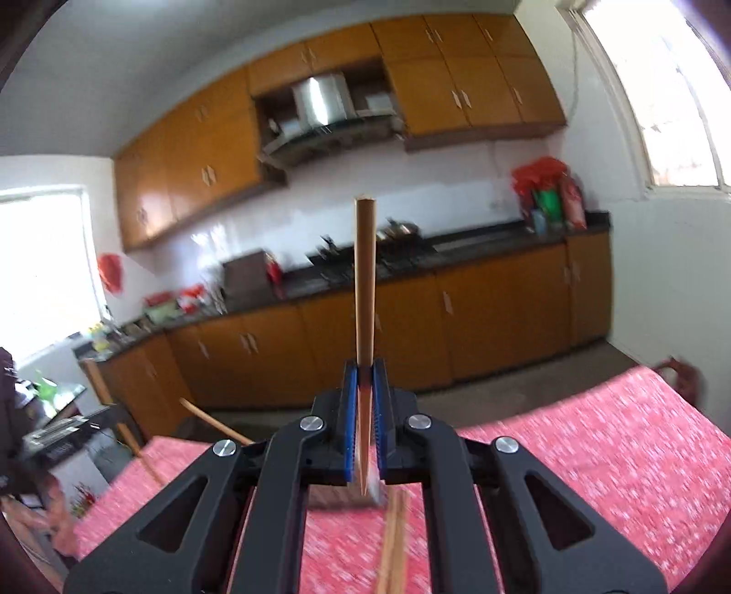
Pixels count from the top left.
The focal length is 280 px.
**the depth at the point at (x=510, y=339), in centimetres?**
144.9

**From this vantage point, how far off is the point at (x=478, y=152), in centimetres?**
172.9

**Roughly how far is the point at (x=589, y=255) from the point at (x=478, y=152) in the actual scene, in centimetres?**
105.4

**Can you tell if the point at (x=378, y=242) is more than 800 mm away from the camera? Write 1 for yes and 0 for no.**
1

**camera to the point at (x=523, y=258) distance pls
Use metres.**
1.329

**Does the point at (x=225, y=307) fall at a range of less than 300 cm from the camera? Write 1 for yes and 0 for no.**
1

